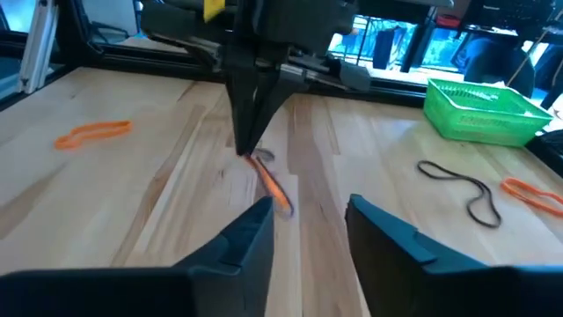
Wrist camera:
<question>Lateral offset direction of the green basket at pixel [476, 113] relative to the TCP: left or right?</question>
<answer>Right.</answer>
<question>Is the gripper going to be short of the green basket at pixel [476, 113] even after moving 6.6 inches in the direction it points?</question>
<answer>Yes.</answer>
